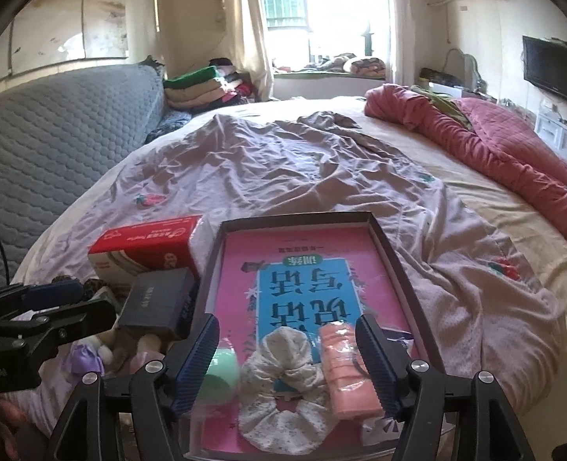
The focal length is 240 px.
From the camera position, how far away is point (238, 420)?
0.157m

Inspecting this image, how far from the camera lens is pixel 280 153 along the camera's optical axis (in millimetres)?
668

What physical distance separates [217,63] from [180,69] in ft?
1.415

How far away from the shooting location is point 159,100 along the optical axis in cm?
141.7

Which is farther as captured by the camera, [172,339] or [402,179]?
[402,179]

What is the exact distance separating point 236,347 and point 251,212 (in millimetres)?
259

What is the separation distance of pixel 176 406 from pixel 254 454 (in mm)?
140

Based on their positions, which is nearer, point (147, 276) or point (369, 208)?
point (147, 276)

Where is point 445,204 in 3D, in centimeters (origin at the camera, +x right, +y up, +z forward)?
(29.9, 5.6, 37.7)

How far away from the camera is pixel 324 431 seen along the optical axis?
0.443 feet

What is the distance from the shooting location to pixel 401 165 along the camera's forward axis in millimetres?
581

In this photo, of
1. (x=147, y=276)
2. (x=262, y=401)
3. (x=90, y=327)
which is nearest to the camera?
(x=90, y=327)

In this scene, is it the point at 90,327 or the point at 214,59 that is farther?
the point at 214,59

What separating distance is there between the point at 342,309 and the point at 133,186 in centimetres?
64.0

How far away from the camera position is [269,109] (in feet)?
4.317

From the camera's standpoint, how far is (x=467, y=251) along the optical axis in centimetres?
30.2

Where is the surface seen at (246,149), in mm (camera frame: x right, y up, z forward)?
(-108, 233, 667)

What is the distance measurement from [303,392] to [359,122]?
1.063 metres

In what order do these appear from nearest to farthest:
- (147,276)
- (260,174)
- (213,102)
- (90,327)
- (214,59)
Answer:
(90,327), (147,276), (260,174), (213,102), (214,59)

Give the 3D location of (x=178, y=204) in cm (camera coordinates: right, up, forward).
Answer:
(-22.6, 6.0, 48.8)

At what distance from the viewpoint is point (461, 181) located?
50.7cm

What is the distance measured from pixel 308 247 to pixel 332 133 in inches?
21.75

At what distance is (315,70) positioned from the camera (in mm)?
2650
